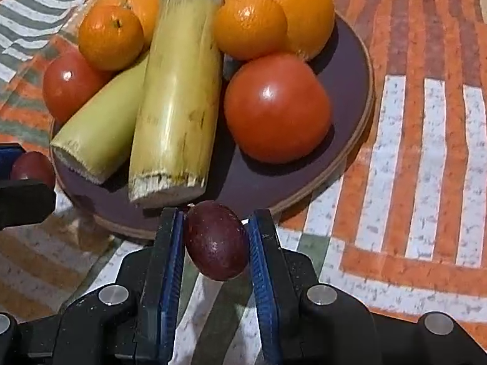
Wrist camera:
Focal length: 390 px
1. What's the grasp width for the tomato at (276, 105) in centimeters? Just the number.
4.5
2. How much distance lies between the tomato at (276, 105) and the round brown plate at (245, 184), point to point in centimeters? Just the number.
4.1
